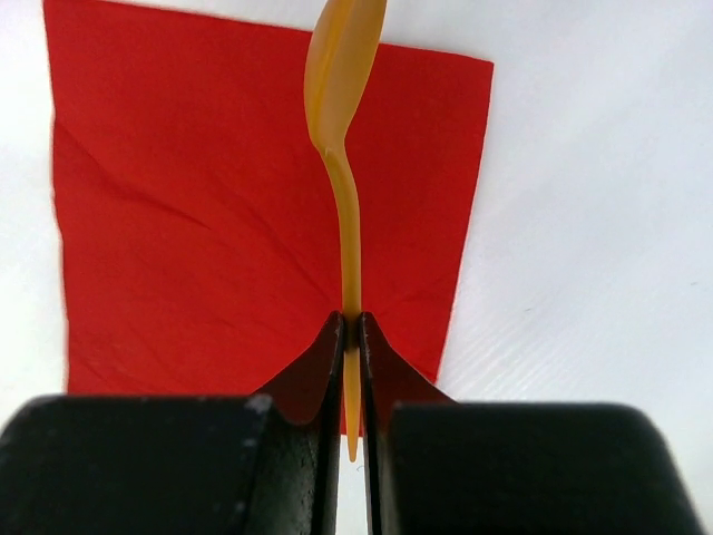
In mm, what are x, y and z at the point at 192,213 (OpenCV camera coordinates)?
(-82, -26, 214)

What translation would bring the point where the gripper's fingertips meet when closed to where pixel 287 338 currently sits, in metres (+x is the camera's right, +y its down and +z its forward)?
(-0.035, 0.020, 0.085)

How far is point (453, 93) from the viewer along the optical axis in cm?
20.3

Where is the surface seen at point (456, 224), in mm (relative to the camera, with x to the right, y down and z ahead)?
(49, -21, 220)

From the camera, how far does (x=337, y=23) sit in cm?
10.8

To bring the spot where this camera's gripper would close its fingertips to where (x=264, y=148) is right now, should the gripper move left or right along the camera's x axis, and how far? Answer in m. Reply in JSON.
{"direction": "left", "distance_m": 0.042}

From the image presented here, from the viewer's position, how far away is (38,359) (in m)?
0.234

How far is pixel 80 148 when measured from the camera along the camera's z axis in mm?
203

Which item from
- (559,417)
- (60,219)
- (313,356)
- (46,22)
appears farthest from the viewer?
(60,219)

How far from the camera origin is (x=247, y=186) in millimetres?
211

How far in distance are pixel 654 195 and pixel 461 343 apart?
12.5 cm

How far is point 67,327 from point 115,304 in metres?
0.030

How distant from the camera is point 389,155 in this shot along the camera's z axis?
8.25 inches

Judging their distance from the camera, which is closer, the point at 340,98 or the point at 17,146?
the point at 340,98

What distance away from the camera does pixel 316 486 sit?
0.060 m

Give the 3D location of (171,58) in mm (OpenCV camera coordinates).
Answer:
(-84, -94, 194)

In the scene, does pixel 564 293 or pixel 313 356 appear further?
pixel 564 293

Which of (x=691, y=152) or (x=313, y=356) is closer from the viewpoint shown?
(x=313, y=356)

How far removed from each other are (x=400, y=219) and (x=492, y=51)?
8.8 cm

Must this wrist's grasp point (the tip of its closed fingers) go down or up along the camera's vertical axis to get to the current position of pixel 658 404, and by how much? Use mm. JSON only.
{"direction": "down", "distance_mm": 63}

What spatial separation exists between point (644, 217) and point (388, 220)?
13.4cm

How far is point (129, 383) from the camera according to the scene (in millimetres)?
239

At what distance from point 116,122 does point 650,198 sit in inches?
10.45

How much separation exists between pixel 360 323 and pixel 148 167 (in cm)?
14.2

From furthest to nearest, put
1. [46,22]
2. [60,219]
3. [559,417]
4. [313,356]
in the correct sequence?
[60,219], [46,22], [313,356], [559,417]

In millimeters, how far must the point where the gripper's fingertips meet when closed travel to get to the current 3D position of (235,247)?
96

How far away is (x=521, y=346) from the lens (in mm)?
242
